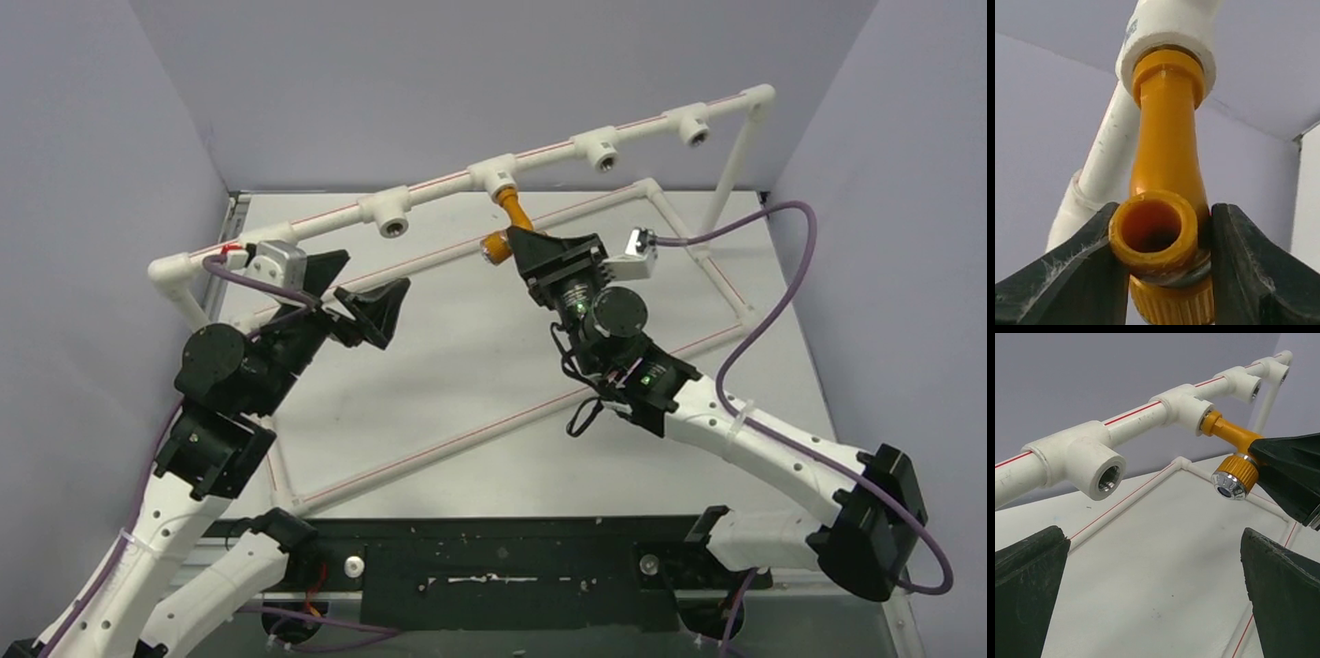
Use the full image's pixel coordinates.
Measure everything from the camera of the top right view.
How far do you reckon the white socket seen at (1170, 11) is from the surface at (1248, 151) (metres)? 0.726 m
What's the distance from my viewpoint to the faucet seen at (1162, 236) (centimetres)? 12.1 cm
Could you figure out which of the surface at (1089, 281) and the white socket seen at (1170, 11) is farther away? The white socket seen at (1170, 11)
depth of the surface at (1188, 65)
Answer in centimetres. 16.2 cm
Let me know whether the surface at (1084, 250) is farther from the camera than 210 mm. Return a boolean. False
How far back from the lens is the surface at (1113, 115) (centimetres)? 22.8 cm
